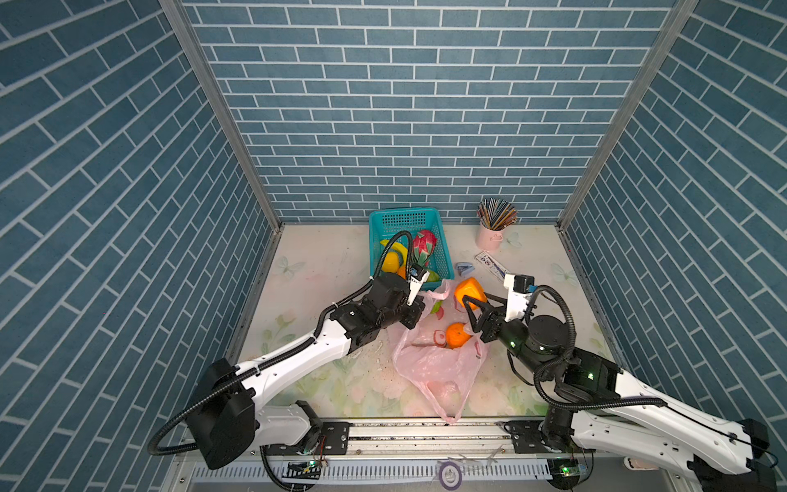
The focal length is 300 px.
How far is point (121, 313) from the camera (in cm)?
58.9
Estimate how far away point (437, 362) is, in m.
0.764
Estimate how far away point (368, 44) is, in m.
0.780
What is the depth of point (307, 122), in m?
0.944
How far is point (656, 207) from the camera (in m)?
0.812
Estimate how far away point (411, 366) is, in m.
0.767
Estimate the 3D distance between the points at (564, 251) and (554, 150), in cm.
38.7
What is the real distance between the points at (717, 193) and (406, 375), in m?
0.815
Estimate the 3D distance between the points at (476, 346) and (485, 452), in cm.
25.2
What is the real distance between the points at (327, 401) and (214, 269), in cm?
49.7
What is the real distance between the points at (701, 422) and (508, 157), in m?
0.831
